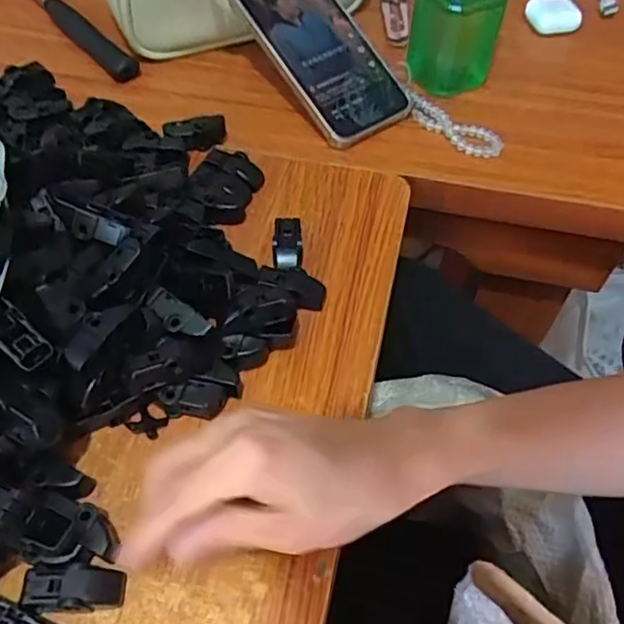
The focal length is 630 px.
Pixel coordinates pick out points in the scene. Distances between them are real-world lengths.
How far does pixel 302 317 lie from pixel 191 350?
0.263 feet

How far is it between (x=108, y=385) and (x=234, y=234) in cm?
14.4

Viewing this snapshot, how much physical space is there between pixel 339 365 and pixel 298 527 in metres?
0.132

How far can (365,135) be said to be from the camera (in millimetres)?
490

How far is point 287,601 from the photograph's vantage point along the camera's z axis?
11.66 inches

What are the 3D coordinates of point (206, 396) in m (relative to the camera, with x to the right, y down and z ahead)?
(-0.059, 0.047, 0.344)

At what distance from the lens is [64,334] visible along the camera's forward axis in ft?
1.089

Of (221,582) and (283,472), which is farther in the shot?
(221,582)

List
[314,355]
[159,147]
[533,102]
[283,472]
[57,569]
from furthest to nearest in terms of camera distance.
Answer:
[533,102], [159,147], [314,355], [57,569], [283,472]

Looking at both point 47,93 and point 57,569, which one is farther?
point 47,93

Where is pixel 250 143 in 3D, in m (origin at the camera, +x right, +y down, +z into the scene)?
(-0.048, -0.131, 0.496)

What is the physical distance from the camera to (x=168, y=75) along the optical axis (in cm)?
54.0

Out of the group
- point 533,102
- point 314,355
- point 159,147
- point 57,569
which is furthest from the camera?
point 533,102

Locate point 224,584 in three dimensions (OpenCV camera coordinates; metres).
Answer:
(-0.043, 0.134, 0.300)

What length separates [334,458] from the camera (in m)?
0.260

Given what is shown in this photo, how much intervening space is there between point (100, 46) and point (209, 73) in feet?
0.332

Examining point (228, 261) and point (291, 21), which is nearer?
point (228, 261)

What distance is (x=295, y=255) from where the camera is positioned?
0.414 meters

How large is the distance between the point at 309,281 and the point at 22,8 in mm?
430

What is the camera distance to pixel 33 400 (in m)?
0.300

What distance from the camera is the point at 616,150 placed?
1.623 feet

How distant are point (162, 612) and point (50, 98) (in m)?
0.387

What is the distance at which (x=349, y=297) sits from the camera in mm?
405
